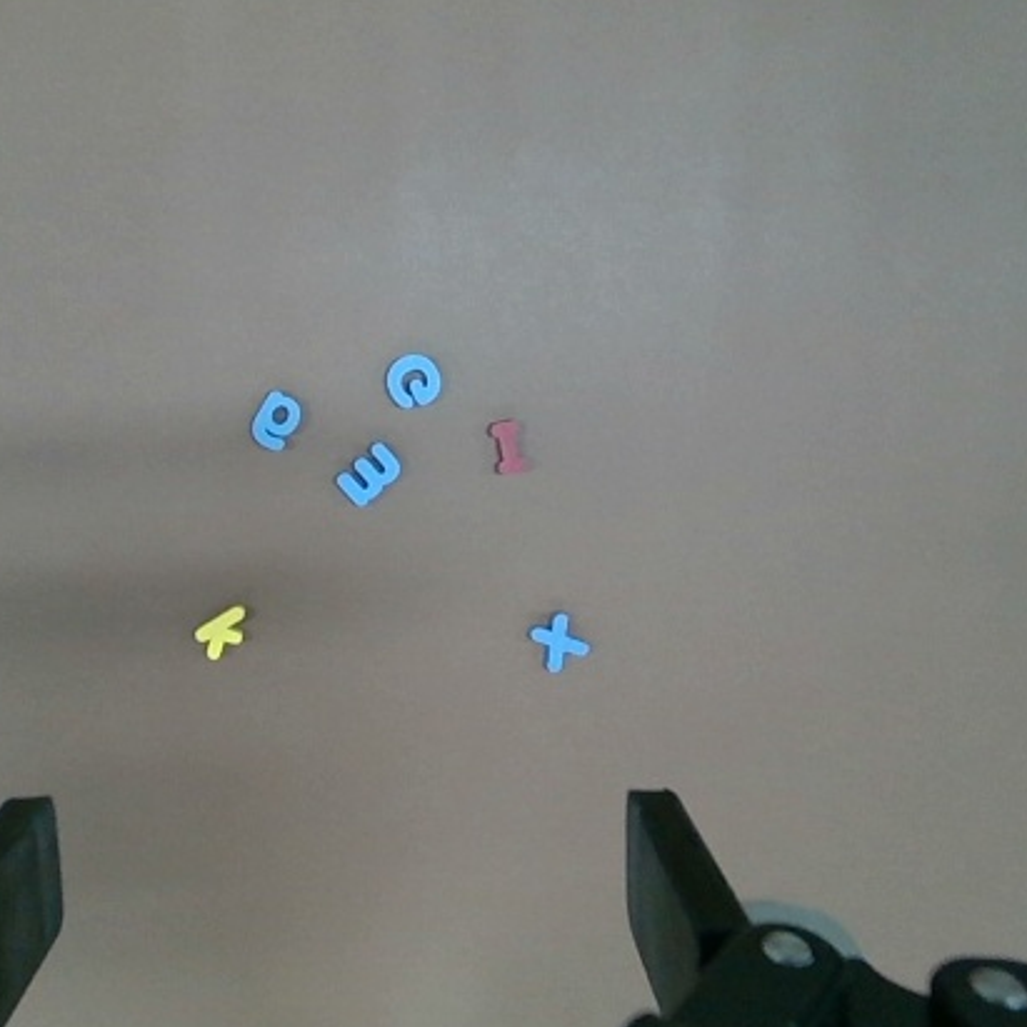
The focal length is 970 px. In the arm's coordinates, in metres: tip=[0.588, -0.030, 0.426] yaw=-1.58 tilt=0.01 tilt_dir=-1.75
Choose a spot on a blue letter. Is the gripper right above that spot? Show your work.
Blue letter: pixel (366, 478)
Spot straight below the gripper: (374, 473)
Offset right in the picture: about -0.006 m
Offset up in the picture: about -0.003 m
Picture right, in the arm's axes = (cos(yaw), sin(yaw)) = (cos(-1.58), sin(-1.58)) = (-0.009, -1.000)
Picture up, in the arm's axes = (-sin(yaw), cos(yaw)) = (1.000, -0.009)
Move = offset right * picture right + offset up * picture up = -0.006 * (-0.009, -1.000) + (-0.003) * (1.000, -0.009) = (-0.003, 0.006) m
Goal = tip + move = (0.588, -0.030) + (-0.003, 0.006) = (0.585, -0.024) m
Distance to move = sqrt((-0.003)^2 + 0.006^2) = 0.007 m
Lined up (within 0.02 m)? 0.007 < 0.02, so yes
